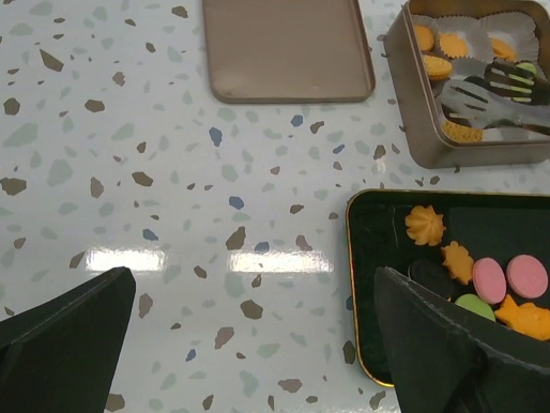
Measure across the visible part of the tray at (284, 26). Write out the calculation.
Real span ≈ 18.8 cm
Opposite edges: (205, 32), (363, 30)
Apparent span = √((363 − 205)² + (32 − 30)²) = 158 px
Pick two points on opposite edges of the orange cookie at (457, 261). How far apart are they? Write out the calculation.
Real span ≈ 3.8 cm
Opposite edges: (448, 246), (469, 281)
Apparent span = √((469 − 448)² + (281 − 246)²) = 41 px
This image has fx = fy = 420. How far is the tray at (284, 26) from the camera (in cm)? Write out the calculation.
Distance = focal length × real span / apparent span = 420 × 18.8 / 158 = 50.0 cm
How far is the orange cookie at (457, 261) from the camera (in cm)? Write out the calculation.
Distance = focal length × real span / apparent span = 420 × 3.8 / 41 = 38.9 cm
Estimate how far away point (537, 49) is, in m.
0.491
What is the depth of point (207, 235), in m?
0.391
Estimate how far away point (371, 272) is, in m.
0.405
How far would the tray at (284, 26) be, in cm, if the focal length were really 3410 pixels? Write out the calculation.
Distance = focal length × real span / apparent span = 3410 × 18.8 / 158 = 405.7 cm
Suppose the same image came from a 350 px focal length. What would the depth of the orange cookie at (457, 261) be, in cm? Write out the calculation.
Distance = focal length × real span / apparent span = 350 × 3.8 / 41 = 32.4 cm
